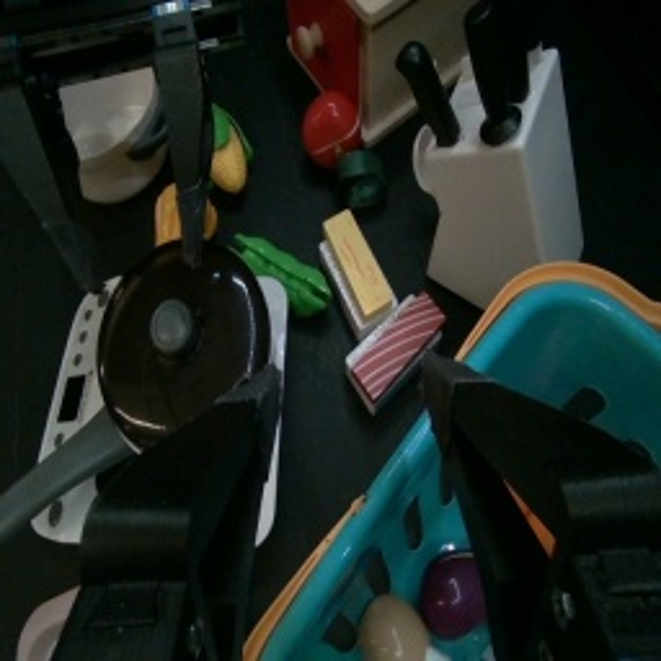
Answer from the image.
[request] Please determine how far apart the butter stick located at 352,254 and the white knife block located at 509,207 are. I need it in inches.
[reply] 5.1
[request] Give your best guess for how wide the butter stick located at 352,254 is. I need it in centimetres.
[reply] 2.5
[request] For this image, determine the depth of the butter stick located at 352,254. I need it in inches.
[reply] 13.7
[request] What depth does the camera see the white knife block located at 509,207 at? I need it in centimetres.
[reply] 26.7
